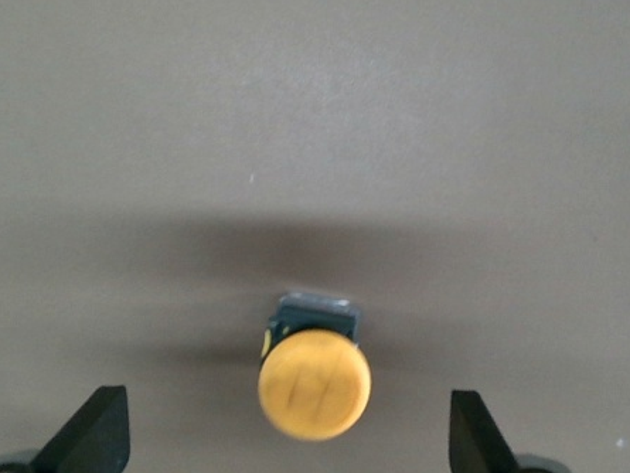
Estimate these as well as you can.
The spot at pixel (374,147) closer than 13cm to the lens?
No
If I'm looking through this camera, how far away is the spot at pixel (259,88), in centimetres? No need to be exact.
~26cm
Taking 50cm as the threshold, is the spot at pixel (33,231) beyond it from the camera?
No
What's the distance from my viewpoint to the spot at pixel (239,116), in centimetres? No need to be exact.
~26cm
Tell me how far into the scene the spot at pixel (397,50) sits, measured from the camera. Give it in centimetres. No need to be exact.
~25cm
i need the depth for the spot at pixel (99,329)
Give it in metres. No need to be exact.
~0.27m
